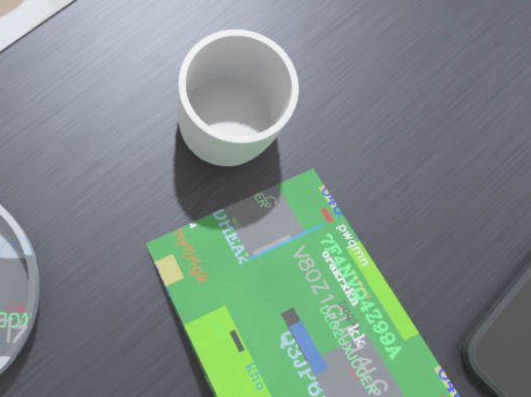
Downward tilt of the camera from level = 75 degrees
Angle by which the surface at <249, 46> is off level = 90 degrees
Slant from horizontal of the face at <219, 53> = 89 degrees
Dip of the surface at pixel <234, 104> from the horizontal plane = 0 degrees
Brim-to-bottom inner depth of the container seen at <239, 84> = 34 mm
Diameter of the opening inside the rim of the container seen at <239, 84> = 36 mm
